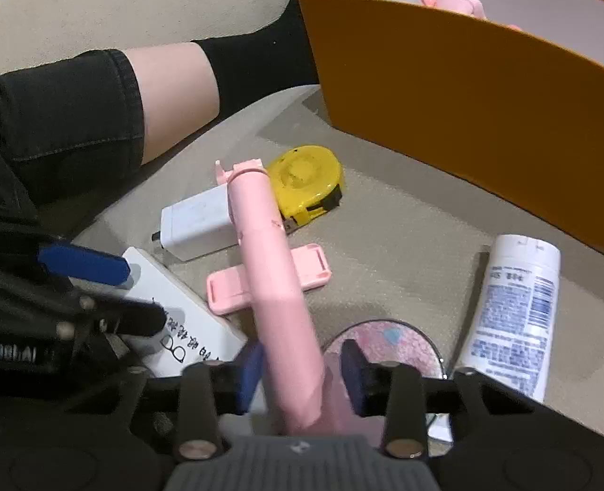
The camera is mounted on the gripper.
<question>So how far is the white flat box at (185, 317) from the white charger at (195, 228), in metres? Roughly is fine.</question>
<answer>From the white flat box at (185, 317) to the white charger at (195, 228) it is 0.06 m.</answer>
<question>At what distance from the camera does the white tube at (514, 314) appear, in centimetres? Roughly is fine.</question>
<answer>Along the camera's viewing axis, the white tube at (514, 314) is 16 cm out.</answer>
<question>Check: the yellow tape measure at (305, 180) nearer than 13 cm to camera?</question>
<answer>No</answer>
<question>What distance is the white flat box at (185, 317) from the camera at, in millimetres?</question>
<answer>The white flat box at (185, 317) has a depth from the camera of 200 mm.</answer>
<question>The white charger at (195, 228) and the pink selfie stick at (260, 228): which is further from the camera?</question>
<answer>Of the white charger at (195, 228) and the pink selfie stick at (260, 228), the camera is farther from the white charger.</answer>
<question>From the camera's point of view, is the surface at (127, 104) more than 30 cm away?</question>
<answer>No</answer>
